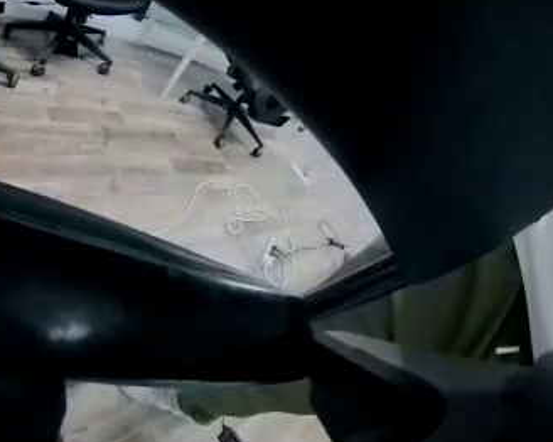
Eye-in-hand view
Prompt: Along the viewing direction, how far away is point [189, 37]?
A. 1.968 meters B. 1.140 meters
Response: A. 1.968 meters

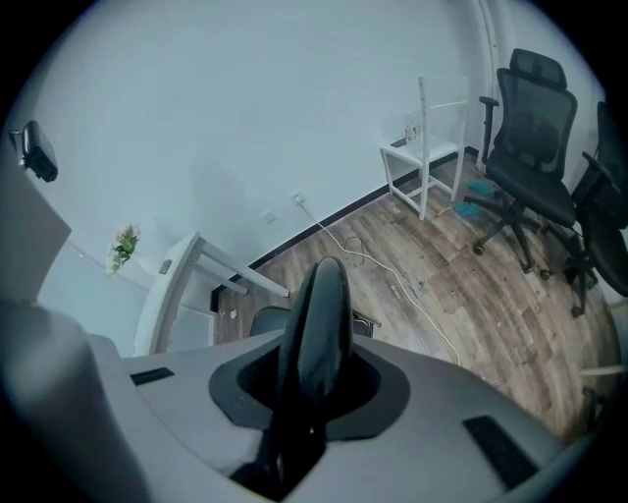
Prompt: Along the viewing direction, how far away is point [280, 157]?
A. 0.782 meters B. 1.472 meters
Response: A. 0.782 meters

